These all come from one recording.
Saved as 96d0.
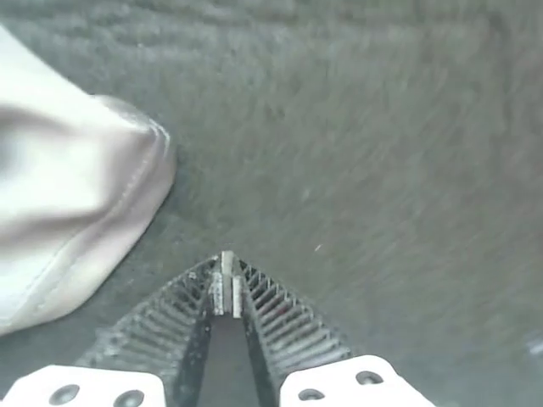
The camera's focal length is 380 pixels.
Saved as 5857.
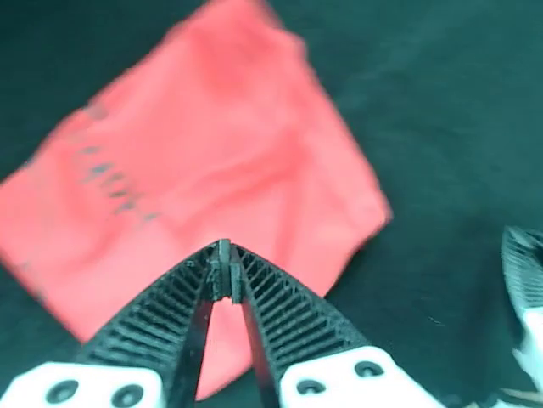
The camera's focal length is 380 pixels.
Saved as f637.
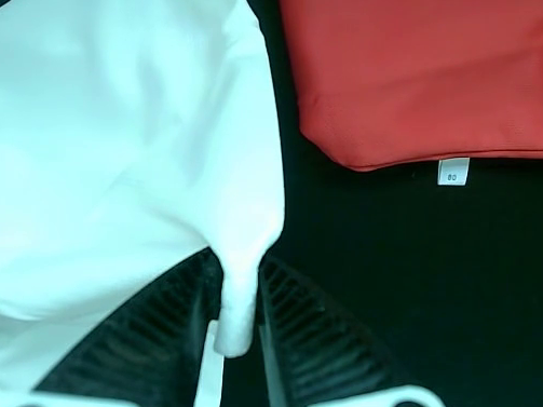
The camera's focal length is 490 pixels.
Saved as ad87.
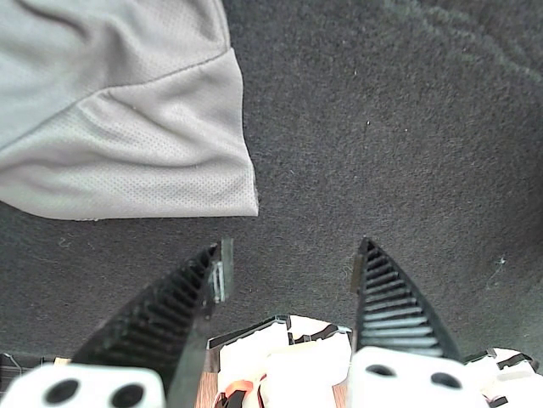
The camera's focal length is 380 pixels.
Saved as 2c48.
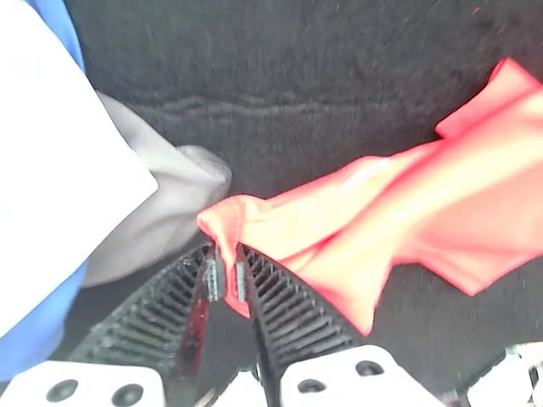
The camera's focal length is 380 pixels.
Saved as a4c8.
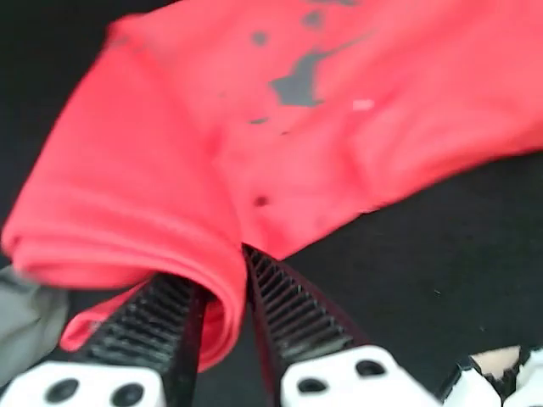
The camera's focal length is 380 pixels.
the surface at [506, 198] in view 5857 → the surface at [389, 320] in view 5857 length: 9.5cm.
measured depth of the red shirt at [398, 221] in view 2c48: 18.6cm.
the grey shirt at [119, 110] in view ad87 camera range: 14.9cm.
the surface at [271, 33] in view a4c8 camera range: 18.6cm.
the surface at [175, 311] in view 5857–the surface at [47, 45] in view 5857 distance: 18.4cm.
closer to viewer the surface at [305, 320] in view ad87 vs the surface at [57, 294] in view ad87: The surface at [57, 294] in view ad87.
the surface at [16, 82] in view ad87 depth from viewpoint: 13.4cm.
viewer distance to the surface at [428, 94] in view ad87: 18.7cm.
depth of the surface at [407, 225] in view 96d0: 13.8cm.
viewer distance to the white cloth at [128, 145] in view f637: 20.1cm.
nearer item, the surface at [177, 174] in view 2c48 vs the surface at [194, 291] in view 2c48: The surface at [194, 291] in view 2c48.
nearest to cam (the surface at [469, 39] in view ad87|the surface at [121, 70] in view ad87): The surface at [121, 70] in view ad87.
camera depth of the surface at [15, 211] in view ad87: 19.5cm.
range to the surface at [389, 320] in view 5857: 21.6cm.
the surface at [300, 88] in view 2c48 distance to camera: 22.0cm.
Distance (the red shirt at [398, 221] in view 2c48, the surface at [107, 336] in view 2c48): 14.4cm.
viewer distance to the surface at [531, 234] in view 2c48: 19.6cm.
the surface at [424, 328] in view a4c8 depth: 23.8cm.
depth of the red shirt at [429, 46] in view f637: 21.7cm.
